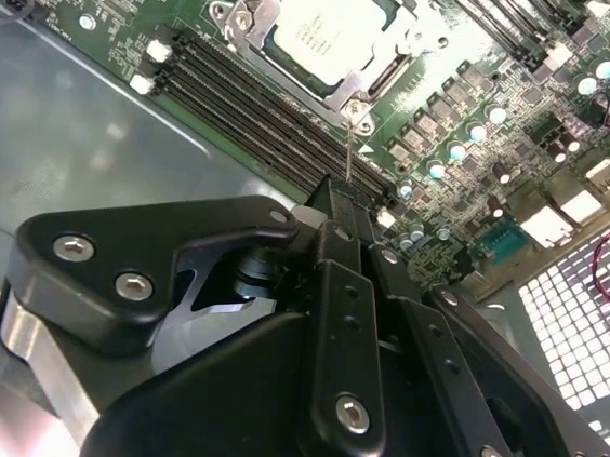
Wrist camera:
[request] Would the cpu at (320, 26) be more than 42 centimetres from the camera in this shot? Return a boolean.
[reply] false
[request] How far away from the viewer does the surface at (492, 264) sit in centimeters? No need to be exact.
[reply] approximately 26 centimetres
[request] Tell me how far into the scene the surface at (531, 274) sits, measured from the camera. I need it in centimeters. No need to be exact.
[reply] approximately 23 centimetres
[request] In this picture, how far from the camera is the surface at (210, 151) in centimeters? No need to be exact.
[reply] approximately 25 centimetres
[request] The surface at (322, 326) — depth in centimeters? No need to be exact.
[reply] approximately 8 centimetres
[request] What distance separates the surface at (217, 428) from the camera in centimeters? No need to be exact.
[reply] approximately 6 centimetres
